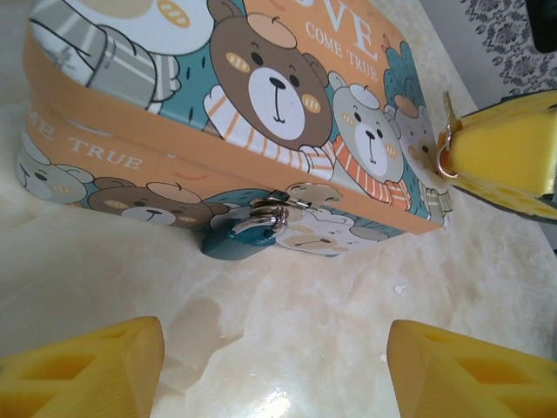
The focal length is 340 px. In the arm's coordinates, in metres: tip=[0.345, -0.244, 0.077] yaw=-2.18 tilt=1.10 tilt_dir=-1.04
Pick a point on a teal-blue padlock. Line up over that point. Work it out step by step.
Teal-blue padlock: pixel (231, 242)
Spot straight below the gripper: (180, 353)
Gap right in the picture: about 0.007 m
Gap up in the picture: about 0.041 m
Picture right, in the arm's axes = (cos(yaw), sin(yaw)) = (cos(-2.18), sin(-2.18)) = (-0.572, -0.820)
Picture up, in the arm's axes = (-sin(yaw), cos(yaw)) = (0.820, -0.572)
Move = gap right * picture right + gap up * picture up = 0.007 * (-0.572, -0.820) + 0.041 * (0.820, -0.572) = (0.030, -0.029) m
Target = tip + move = (0.345, -0.244) + (0.030, -0.029) = (0.375, -0.273) m
Distance to move = sqrt(0.030^2 + (-0.029)^2) = 0.042 m
Lined up before moving (within 0.02 m)? 0.042 >= 0.02, so no
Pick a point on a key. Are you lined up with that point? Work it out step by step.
Key: pixel (446, 148)
Spot straight below the gripper: (180, 353)
Gap right in the picture: about 0.065 m
Gap up in the picture: about 0.077 m
Picture right, in the arm's axes = (cos(yaw), sin(yaw)) = (cos(-2.18), sin(-2.18)) = (-0.572, -0.820)
Picture up, in the arm's axes = (-sin(yaw), cos(yaw)) = (0.820, -0.572)
Move = gap right * picture right + gap up * picture up = 0.065 * (-0.572, -0.820) + 0.077 * (0.820, -0.572) = (0.026, -0.097) m
Target = tip + move = (0.345, -0.244) + (0.026, -0.097) = (0.371, -0.341) m
Distance to move = sqrt(0.026^2 + (-0.097)^2) = 0.100 m
Lined up (within 0.02 m)? 0.100 >= 0.02, so no
